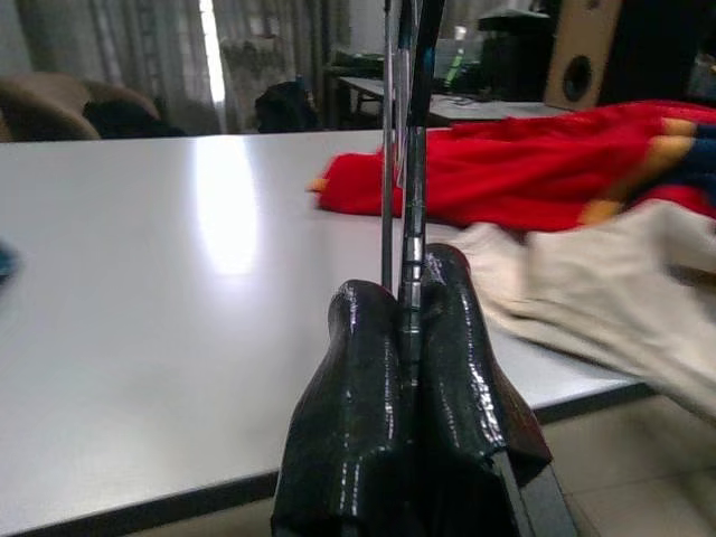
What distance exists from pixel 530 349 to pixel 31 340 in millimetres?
264

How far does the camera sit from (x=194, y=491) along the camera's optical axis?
164 mm

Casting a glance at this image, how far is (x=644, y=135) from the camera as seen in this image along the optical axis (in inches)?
14.76

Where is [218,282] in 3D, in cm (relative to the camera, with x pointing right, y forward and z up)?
(-9.5, 30.5, -1.0)

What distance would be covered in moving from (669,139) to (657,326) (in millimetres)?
180

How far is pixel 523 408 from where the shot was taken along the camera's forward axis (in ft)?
0.21

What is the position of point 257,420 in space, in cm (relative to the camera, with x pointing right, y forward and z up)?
(-4.4, 19.7, -6.6)

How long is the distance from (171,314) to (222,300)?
1.20 inches

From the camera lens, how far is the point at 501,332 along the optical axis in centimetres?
25.5

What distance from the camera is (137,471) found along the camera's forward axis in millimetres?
171

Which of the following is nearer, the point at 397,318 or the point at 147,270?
the point at 397,318

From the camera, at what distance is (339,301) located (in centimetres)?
8.3

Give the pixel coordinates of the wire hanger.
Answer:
(399,134)

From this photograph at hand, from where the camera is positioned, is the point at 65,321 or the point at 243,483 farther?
the point at 65,321

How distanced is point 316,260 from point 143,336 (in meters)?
0.13

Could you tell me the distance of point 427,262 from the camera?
0.281ft

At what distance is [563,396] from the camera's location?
0.21 metres

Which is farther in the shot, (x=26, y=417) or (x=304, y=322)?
(x=304, y=322)
